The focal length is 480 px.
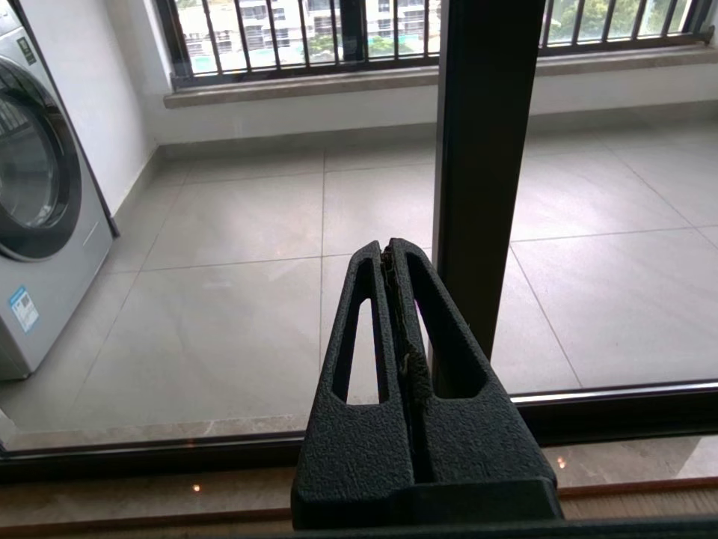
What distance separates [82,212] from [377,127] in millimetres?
1211

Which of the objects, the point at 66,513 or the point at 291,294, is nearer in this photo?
the point at 66,513

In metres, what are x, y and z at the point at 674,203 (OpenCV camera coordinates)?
(1.058, -0.220, 1.640)

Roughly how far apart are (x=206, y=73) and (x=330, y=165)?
682mm

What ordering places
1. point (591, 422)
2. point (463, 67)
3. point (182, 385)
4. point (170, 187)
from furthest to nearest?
1. point (170, 187)
2. point (182, 385)
3. point (591, 422)
4. point (463, 67)

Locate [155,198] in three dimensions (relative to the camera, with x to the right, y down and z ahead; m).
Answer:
(-0.792, -0.272, 1.830)

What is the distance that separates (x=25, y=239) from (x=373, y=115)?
1384mm

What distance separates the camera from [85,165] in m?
1.396

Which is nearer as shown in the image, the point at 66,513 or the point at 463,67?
the point at 463,67

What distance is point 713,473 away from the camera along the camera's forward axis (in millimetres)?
855

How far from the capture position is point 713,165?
5.905 feet

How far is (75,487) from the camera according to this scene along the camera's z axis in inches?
36.97

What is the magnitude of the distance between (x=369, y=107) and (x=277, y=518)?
5.300ft

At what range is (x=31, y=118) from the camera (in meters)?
1.165

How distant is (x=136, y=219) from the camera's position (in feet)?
5.667

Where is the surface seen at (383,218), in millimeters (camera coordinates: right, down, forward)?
(77, -176, 1683)

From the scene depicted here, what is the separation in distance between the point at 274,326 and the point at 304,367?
0.564ft

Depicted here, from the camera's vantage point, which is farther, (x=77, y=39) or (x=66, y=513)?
(x=77, y=39)

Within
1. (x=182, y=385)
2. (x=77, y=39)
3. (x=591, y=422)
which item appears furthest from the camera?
(x=77, y=39)

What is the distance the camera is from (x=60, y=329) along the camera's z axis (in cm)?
127.3

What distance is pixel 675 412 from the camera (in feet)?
2.899

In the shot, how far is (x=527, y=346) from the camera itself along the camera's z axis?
1217 mm

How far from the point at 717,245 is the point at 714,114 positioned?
3.266 ft
